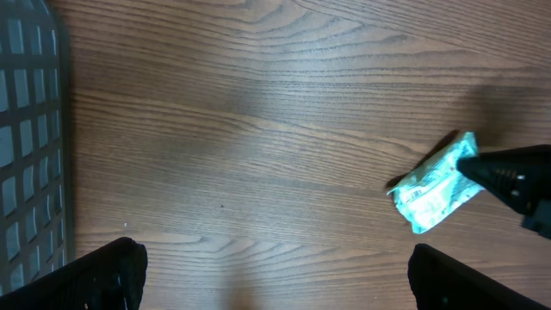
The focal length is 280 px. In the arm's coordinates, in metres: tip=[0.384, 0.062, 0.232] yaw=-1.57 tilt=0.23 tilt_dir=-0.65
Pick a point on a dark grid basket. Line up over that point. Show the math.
Dark grid basket: at (37, 244)
Where the gripper would land: (246, 129)
Offset right in the picture ≈ -0.181 m
Offset up in the picture ≈ -0.081 m
Picture right, in the arm's axes = (cos(yaw), sin(yaw)) = (cos(-1.57), sin(-1.57)) = (0.001, -1.000)
Picture up, in the arm's axes = (-sin(yaw), cos(yaw)) = (1.000, 0.001)
Move = offset right × picture right + offset up × picture up = -0.181 × (0.001, -1.000) + (-0.081) × (1.000, 0.001) = (-0.081, 0.181) m
Goal = tip + move = (0.384, 0.062) + (-0.081, 0.181) = (0.303, 0.243) m
Distance to move = √((-0.081)² + 0.181²) = 0.198 m
Lined up already (within 0.02 m)? 0.198 ≥ 0.02, so no
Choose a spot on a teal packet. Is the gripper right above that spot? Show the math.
Teal packet: at (435, 189)
Where the gripper would land: (246, 129)
Offset right in the picture ≈ 0.235 m
Offset up in the picture ≈ -0.073 m
Picture right, in the arm's axes = (cos(yaw), sin(yaw)) = (cos(-1.57), sin(-1.57)) = (0.001, -1.000)
Picture up, in the arm's axes = (-sin(yaw), cos(yaw)) = (1.000, 0.001)
Move = offset right × picture right + offset up × picture up = 0.235 × (0.001, -1.000) + (-0.073) × (1.000, 0.001) = (-0.073, -0.235) m
Goal = tip + move = (0.384, 0.062) + (-0.073, -0.235) = (0.311, -0.173) m
Distance to move = √((-0.073)² + (-0.235)²) = 0.246 m
Lined up (within 0.02 m)? 0.246 ≥ 0.02, so no
